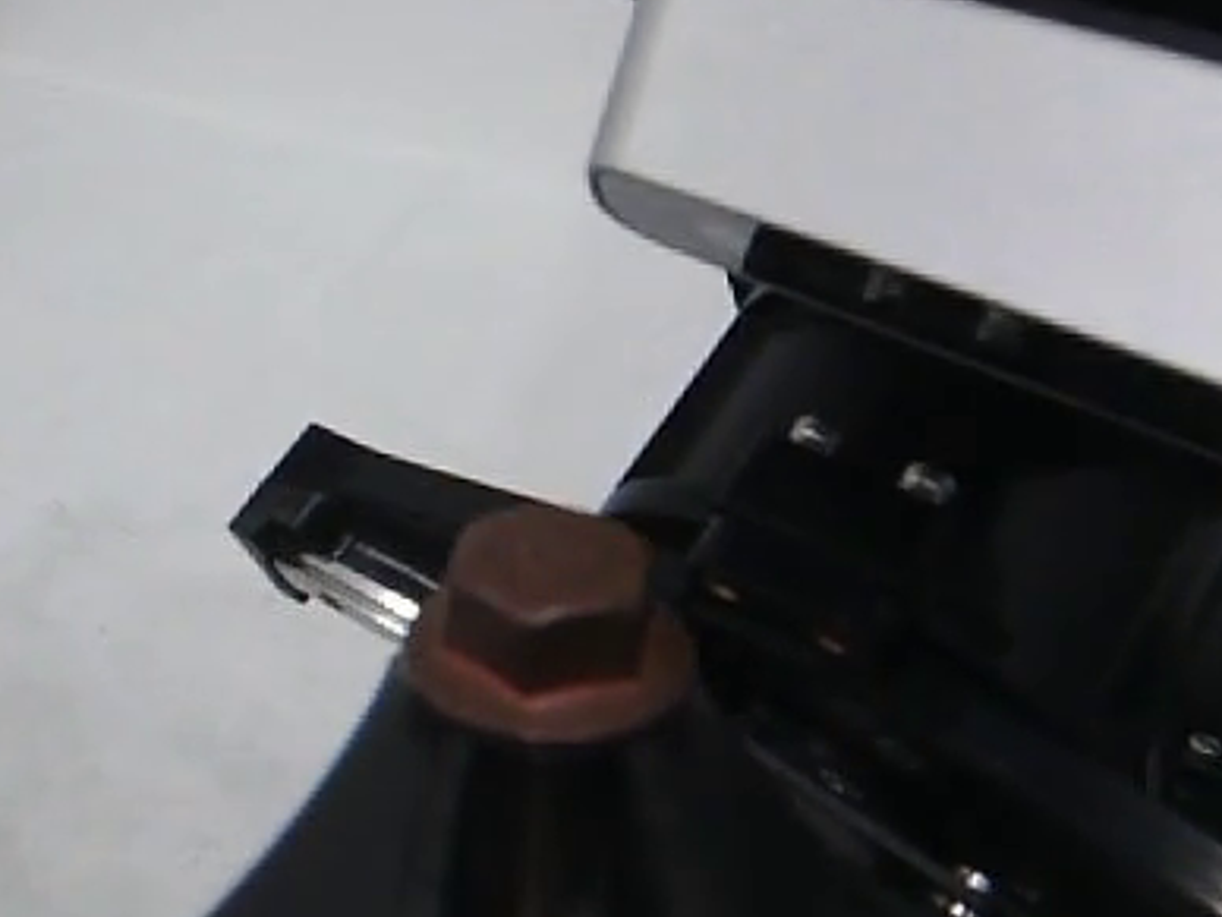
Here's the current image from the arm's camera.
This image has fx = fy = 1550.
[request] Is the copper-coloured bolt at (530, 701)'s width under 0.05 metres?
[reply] yes
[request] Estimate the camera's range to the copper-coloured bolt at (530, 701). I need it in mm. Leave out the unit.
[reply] 104
